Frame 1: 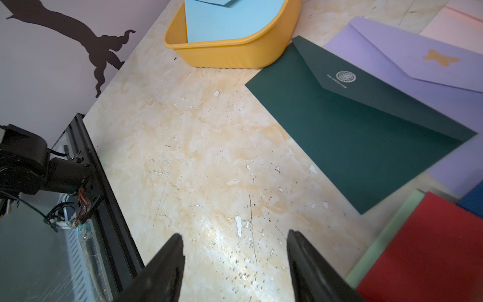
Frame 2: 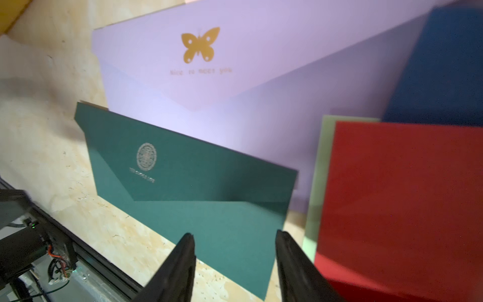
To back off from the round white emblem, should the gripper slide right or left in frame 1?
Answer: left
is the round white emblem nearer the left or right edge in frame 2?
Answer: left
